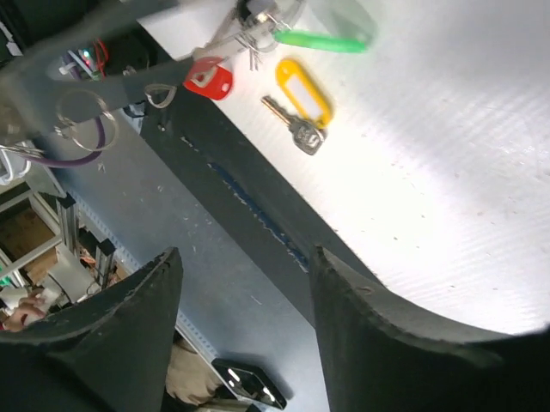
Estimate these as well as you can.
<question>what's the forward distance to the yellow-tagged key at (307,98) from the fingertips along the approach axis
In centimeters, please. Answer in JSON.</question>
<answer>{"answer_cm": 12.1}</answer>
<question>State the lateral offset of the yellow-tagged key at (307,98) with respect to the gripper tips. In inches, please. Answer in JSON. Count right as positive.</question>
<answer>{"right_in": 1.5}</answer>
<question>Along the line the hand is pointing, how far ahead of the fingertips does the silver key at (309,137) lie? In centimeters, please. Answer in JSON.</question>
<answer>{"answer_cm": 11.4}</answer>
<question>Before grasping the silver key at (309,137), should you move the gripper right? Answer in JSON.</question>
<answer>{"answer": true}</answer>
